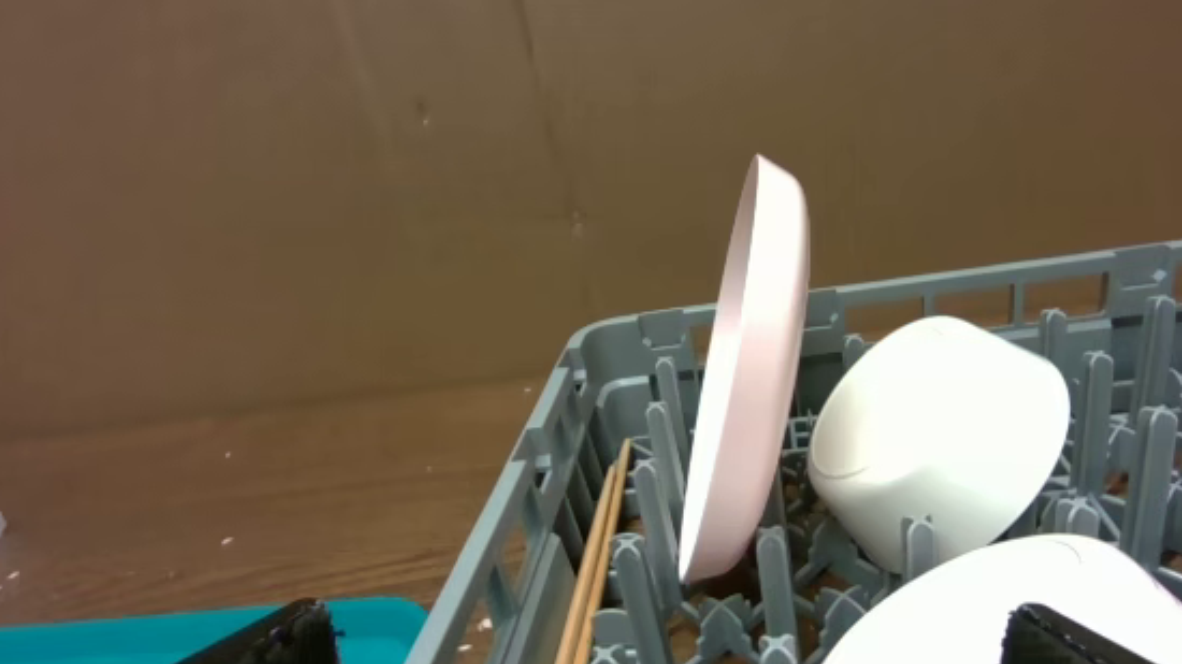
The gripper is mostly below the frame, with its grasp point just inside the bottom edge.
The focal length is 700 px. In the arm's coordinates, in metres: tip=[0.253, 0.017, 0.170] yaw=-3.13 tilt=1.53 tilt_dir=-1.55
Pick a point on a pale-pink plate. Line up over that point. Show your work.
Pale-pink plate: at (761, 304)
Spot straight below the gripper: below the picture
Offset right in the picture ~ 0.029 m
Offset up in the picture ~ 0.141 m
Picture right, in the arm's axes = (cos(yaw), sin(yaw)) = (cos(-3.13), sin(-3.13)) = (-1.000, -0.012)
Picture up, in the arm's axes = (-sin(yaw), cos(yaw)) = (0.012, -1.000)
Move = offset right * picture right + offset up * picture up = 0.029 * (-1.000, -0.012) + 0.141 * (0.012, -1.000) = (-0.027, -0.141) m
New position = tip + move = (0.253, 0.017) + (-0.027, -0.141) = (0.226, -0.124) m
Length of the move = sqrt((-0.027)**2 + (-0.141)**2) = 0.144 m
Lined up already (within 0.02 m)? 0.144 >= 0.02, so no
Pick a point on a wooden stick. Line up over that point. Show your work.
Wooden stick: at (602, 518)
Spot straight below the gripper: below the picture
Offset right in the picture ~ -0.065 m
Offset up in the picture ~ 0.241 m
Picture right, in the arm's axes = (cos(yaw), sin(yaw)) = (cos(-3.13), sin(-3.13)) = (-1.000, -0.012)
Picture up, in the arm's axes = (-sin(yaw), cos(yaw)) = (0.012, -1.000)
Move = offset right * picture right + offset up * picture up = -0.065 * (-1.000, -0.012) + 0.241 * (0.012, -1.000) = (0.068, -0.240) m
New position = tip + move = (0.253, 0.017) + (0.068, -0.240) = (0.321, -0.223) m
Length of the move = sqrt(0.068**2 + (-0.240)**2) = 0.249 m
Lined up already (within 0.02 m)? 0.249 >= 0.02, so no
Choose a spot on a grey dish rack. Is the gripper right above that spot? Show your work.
Grey dish rack: at (1157, 355)
Spot straight below the gripper: below the picture
Offset right in the picture ~ 0.244 m
Offset up in the picture ~ 0.272 m
Picture right, in the arm's axes = (cos(yaw), sin(yaw)) = (cos(-3.13), sin(-3.13)) = (-1.000, -0.012)
Picture up, in the arm's axes = (-sin(yaw), cos(yaw)) = (0.012, -1.000)
Move = offset right * picture right + offset up * picture up = 0.244 * (-1.000, -0.012) + 0.272 * (0.012, -1.000) = (-0.241, -0.275) m
New position = tip + move = (0.253, 0.017) + (-0.241, -0.275) = (0.012, -0.258) m
Length of the move = sqrt((-0.241)**2 + (-0.275)**2) = 0.366 m
Lined up (within 0.02 m)? 0.366 >= 0.02, so no
